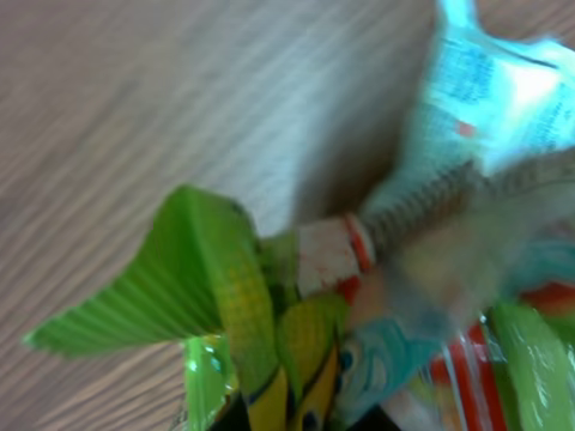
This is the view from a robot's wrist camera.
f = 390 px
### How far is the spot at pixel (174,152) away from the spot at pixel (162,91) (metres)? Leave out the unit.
0.031

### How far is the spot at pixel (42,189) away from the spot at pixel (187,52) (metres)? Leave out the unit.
0.113

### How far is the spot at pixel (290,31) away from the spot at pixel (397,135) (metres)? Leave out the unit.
0.070

